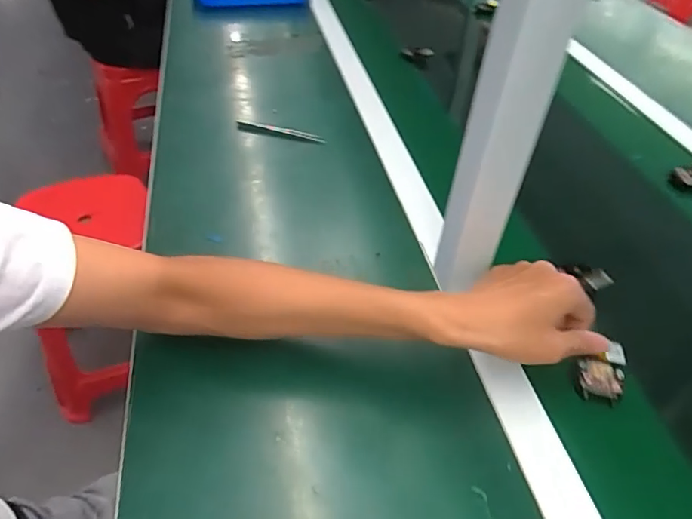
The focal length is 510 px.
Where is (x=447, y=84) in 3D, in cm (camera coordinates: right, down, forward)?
(26.3, -45.3, 133.7)

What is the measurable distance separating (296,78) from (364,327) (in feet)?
1.912

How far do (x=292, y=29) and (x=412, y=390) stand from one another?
798 millimetres

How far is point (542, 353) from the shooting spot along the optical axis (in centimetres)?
39.7

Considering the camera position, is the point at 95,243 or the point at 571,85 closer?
the point at 95,243

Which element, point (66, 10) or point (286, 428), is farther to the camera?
point (66, 10)

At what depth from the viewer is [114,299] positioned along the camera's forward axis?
1.196ft

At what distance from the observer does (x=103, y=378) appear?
106.3 cm

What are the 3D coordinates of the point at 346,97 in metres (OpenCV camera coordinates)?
(0.001, -0.251, 0.795)

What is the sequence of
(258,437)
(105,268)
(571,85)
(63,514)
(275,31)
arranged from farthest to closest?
(275,31)
(571,85)
(63,514)
(258,437)
(105,268)

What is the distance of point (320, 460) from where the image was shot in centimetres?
39.4

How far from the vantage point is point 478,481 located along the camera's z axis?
1.256 feet

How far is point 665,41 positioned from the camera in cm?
104.2

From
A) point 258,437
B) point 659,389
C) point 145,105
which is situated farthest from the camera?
point 145,105

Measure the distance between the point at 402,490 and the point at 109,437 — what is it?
1.101m

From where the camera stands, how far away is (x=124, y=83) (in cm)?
148.7

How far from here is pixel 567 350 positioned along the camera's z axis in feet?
1.347

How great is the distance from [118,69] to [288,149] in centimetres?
100.9

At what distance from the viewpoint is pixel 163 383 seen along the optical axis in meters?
0.419

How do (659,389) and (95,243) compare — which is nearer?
(95,243)

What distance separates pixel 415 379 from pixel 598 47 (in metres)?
0.928

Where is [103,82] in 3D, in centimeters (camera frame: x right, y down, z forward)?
(-73.6, -53.7, 152.6)

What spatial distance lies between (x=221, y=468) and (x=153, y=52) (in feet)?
4.267
